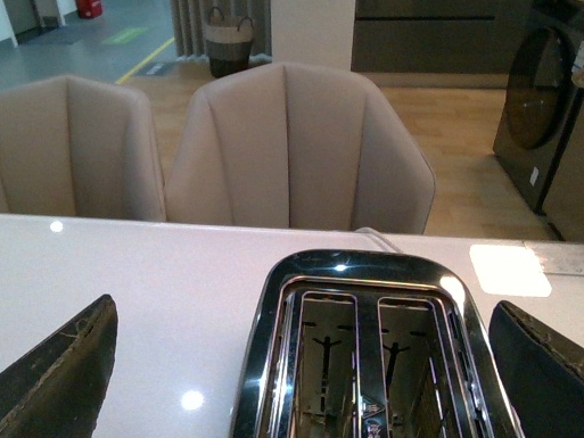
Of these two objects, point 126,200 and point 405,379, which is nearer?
point 405,379

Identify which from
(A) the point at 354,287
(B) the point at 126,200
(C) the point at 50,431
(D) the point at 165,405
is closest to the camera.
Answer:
(C) the point at 50,431

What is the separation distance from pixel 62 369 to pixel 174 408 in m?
0.429

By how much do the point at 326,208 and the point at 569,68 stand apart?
1459mm

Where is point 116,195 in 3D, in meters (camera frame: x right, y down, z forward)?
(-0.335, -0.046, 0.846)

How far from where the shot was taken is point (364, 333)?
0.299m

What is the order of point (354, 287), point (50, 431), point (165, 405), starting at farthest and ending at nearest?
point (165, 405), point (354, 287), point (50, 431)

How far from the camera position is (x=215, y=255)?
67.4cm

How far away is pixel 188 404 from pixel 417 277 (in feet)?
0.909

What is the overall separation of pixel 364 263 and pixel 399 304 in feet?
0.139

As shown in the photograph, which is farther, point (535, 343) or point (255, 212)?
point (255, 212)

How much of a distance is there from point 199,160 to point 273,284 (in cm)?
52.3

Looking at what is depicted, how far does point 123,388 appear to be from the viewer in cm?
47.6

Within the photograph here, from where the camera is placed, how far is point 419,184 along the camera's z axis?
0.831m

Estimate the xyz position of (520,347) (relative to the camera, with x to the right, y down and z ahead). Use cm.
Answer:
(4.5, 2.5, 9.2)

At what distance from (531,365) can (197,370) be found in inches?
18.07

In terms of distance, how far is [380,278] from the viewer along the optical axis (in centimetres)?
34.0

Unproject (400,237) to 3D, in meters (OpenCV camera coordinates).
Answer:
(0.167, 0.028, 0.717)

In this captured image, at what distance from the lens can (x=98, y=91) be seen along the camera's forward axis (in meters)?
0.826

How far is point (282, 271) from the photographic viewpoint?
1.135 feet

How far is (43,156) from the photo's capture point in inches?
34.01

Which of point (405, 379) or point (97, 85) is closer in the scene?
point (405, 379)

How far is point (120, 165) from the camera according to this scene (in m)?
0.825
